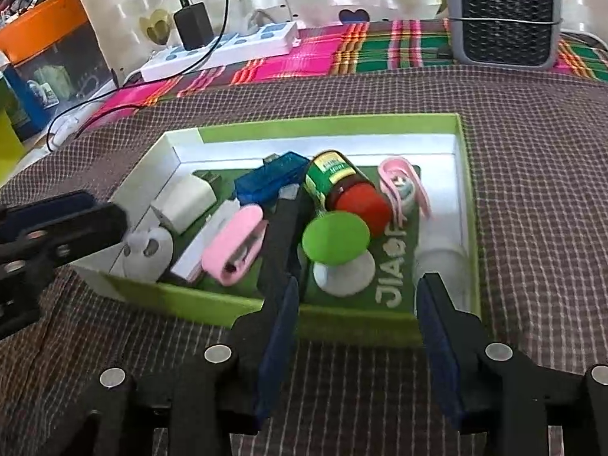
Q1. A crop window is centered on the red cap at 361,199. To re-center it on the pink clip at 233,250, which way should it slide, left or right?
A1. left

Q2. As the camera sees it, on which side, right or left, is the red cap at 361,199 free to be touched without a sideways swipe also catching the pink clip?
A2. right

